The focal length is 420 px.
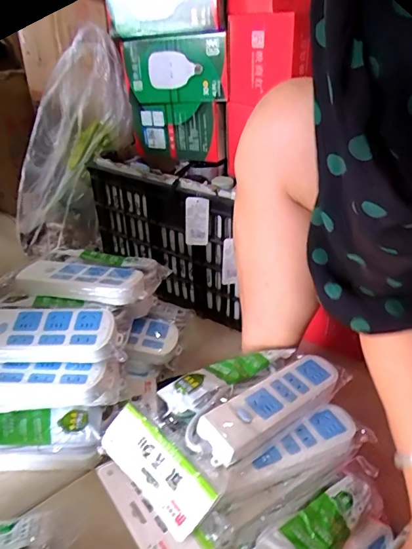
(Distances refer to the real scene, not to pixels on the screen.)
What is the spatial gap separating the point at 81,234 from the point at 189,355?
0.468 metres

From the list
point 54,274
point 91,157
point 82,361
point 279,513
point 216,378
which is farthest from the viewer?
point 91,157

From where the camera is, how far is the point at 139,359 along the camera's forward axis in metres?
0.677

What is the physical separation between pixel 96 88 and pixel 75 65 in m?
0.058

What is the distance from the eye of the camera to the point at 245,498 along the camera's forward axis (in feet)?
1.418

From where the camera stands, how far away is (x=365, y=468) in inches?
19.23

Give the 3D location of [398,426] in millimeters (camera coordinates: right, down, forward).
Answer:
(169, 134, 368)

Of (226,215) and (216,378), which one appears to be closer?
(216,378)

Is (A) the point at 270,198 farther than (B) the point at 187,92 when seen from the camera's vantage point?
No

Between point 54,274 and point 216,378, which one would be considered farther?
point 54,274

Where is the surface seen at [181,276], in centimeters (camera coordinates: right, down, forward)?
(-5.1, 0.5, 85.9)

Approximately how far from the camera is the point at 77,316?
0.572 meters

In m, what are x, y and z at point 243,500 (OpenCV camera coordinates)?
(0.039, 0.233, 0.430)

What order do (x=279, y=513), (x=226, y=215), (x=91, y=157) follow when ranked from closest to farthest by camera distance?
(x=279, y=513) < (x=226, y=215) < (x=91, y=157)

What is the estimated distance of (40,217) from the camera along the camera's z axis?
1.012 m

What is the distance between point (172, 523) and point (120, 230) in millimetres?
620

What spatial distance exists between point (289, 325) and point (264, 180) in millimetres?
190

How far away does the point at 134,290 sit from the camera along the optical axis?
0.607 m

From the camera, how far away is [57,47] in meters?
0.953

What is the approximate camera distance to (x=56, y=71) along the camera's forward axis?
0.874m

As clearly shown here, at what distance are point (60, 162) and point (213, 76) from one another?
1.402 feet

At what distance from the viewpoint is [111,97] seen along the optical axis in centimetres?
85.7

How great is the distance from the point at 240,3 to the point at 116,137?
0.368m
